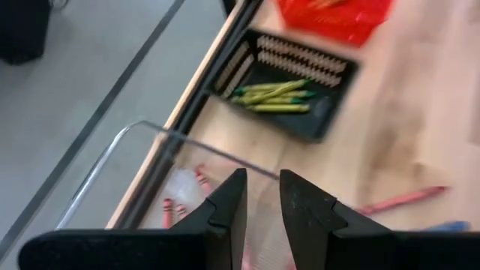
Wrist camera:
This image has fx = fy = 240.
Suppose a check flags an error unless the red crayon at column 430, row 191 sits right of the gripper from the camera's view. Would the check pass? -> Yes.
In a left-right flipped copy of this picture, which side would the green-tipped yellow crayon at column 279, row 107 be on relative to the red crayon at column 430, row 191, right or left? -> Right.
